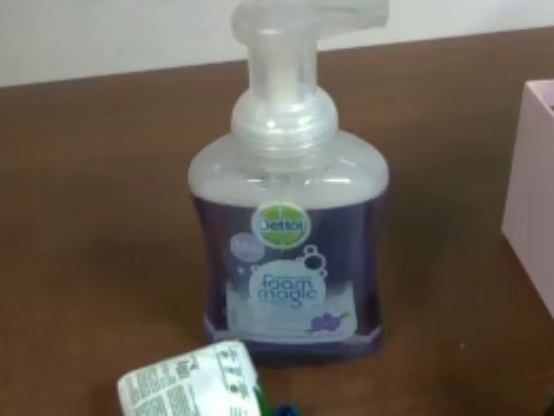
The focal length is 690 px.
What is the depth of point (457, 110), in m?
0.51
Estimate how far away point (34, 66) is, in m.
0.62
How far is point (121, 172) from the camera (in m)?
0.48
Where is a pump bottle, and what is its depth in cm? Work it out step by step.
Position in the image: (290, 174)
Edges: (189, 180), (388, 180)
Apparent span = 388 - 189 = 199 px
Actual span ≈ 7.9 cm
Distance = focal length * actual span / apparent span = 690 * 7.9 / 199 = 27.4 cm
